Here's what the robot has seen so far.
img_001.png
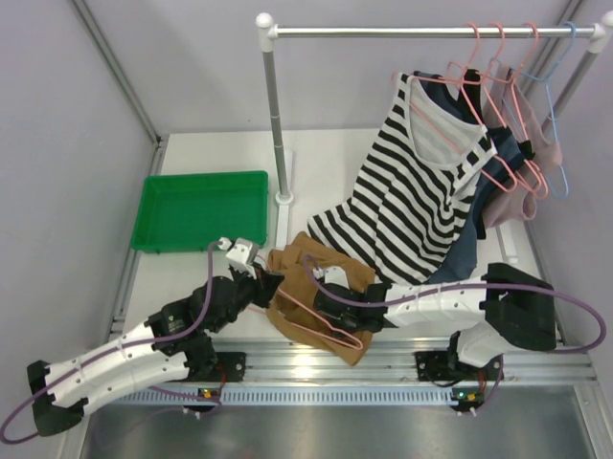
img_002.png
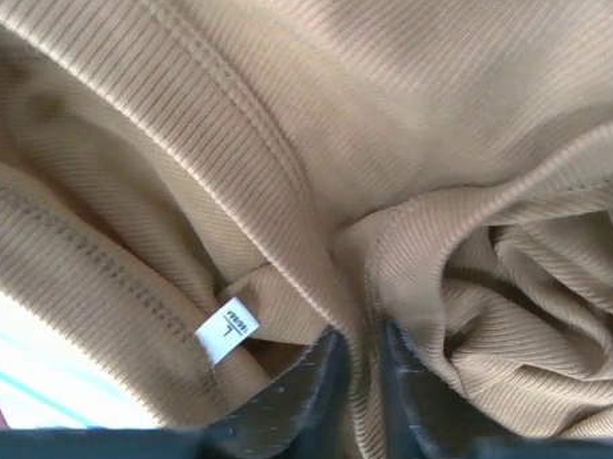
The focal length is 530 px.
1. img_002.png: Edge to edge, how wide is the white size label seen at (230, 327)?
11 mm.
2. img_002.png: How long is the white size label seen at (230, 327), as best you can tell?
17 mm.
